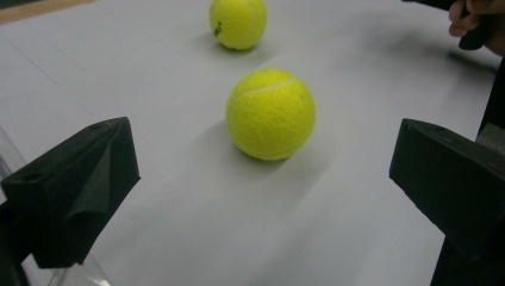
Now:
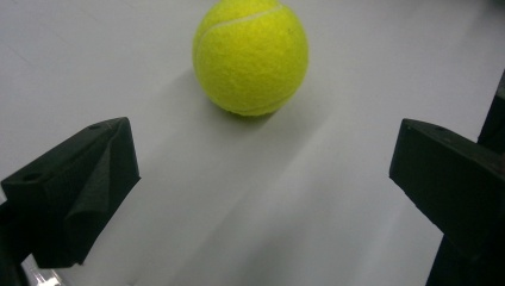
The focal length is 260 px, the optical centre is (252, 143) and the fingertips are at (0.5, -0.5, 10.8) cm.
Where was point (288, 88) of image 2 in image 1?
[300, 139]
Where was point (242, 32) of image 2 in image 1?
[267, 97]
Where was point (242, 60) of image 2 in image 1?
[266, 116]
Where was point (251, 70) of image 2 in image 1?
[272, 124]
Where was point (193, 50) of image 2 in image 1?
[227, 109]
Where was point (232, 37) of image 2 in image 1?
[260, 100]
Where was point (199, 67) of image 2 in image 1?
[232, 121]
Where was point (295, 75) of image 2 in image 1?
[306, 129]
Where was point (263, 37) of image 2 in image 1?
[282, 101]
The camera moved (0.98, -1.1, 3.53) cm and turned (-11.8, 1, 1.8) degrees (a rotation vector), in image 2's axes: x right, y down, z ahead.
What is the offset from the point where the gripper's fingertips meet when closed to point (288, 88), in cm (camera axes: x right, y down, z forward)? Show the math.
In image 1: (300, 139)
Lens distortion: small
Corrected for the turn = (300, 139) rotated by (11.8, -1, -1.8) degrees = (295, 83)
Parallax in x = 295 − 288 = 7 px, too small to triangulate
Estimated depth ≈ 13.9 cm
Right of the camera = (x − centre x) × depth ÷ focal length = (288 − 252) × 13.9 ÷ 260 = 1.9 cm
Down from the camera = (y − centre y) × depth ÷ focal length = (88 − 143) × 13.9 ÷ 260 = -2.9 cm
Offset = (right, down, depth) − fingertips = (1.9, -2.9, 13.9) − (0.5, -0.5, 10.8) = (1.4, -2.4, 3.1) cm
Would the fingertips close on that exact spot? no
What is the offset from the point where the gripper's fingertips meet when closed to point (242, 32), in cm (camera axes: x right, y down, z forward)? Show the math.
In image 1: (267, 97)
Lens distortion: small
Corrected for the turn = (267, 97) rotated by (11.8, -1, -1.8) degrees = (261, 38)
Parallax in x = 261 − 242 = 19 px
Pixels from centre = 261 − 252 = 9 px
Depth = (focal length × move right − pixels from centre × move ahead) ÷ parallax = (260 × 0.98 − 9 × 3.53) ÷ 19 = (254.8 − 31.77) ÷ 19 = 223.03 ÷ 19 = 11.7 cm
Right of the camera = (x − centre x) × depth ÷ focal length = (242 − 252) × 11.7 ÷ 260 = -0.5 cm
Down from the camera = (y − centre y) × depth ÷ focal length = (32 − 143) × 11.7 ÷ 260 = -5.0 cm
Offset = (right, down, depth) − fingertips = (-0.5, -5.0, 11.7) − (0.5, -0.5, 10.8) = (-1.0, -4.5, 0.9) cm
Would the fingertips close on that exact spot? no
